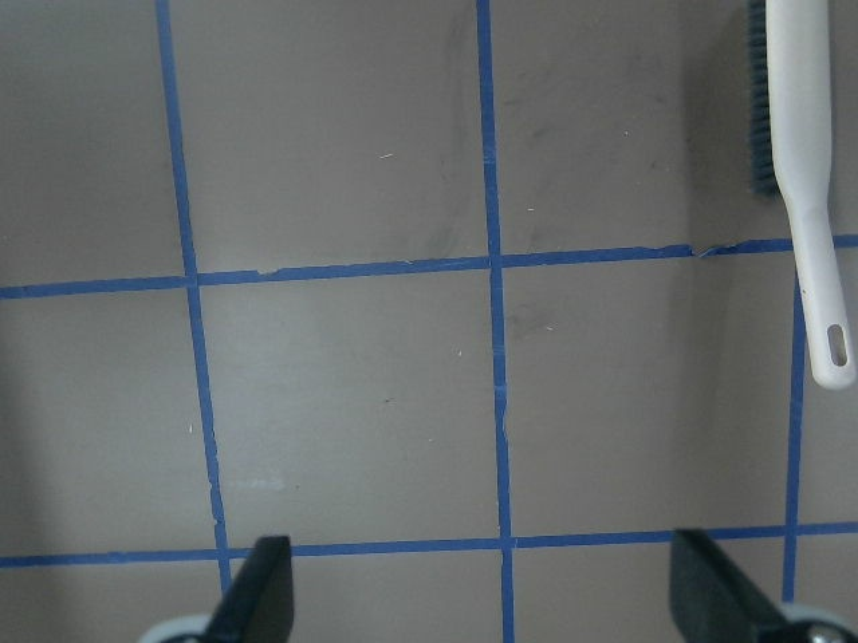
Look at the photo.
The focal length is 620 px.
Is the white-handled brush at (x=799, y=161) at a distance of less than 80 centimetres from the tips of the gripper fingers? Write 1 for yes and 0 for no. 1
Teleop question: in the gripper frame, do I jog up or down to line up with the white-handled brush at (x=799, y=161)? up
